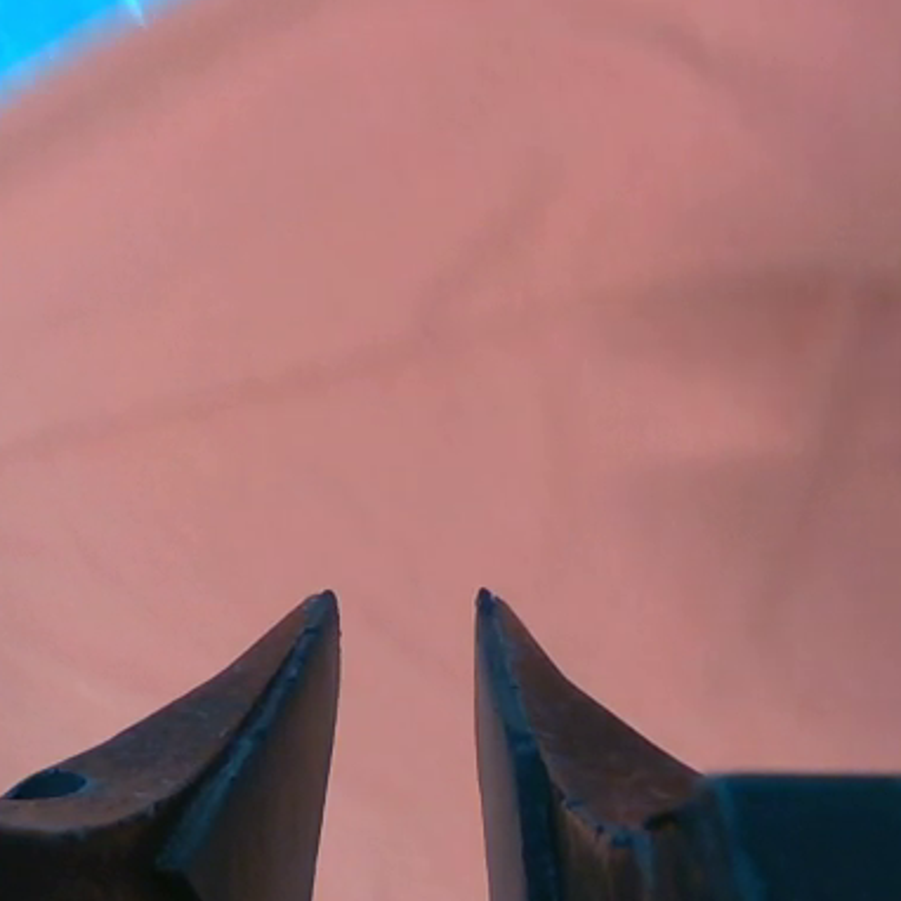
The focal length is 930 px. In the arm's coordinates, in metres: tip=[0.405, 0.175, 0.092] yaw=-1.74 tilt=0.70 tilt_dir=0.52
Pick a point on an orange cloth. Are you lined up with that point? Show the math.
Orange cloth: at (588, 279)
Going straight down, the gripper lands at: (574, 484)
Offset right in the picture ~ 0.002 m
Offset up in the picture ~ 0.046 m
Picture right, in the arm's axes = (cos(yaw), sin(yaw)) = (cos(-1.74), sin(-1.74)) = (-0.168, -0.986)
Picture up, in the arm's axes = (-sin(yaw), cos(yaw)) = (0.986, -0.168)
Move = offset right * picture right + offset up * picture up = 0.002 * (-0.168, -0.986) + 0.046 * (0.986, -0.168) = (0.045, -0.010) m
Goal = tip + move = (0.405, 0.175) + (0.045, -0.010) = (0.450, 0.165) m
Distance to move = sqrt(0.045**2 + (-0.010)**2) = 0.046 m
Lined up (within 0.02 m)? 0.046 >= 0.02, so no
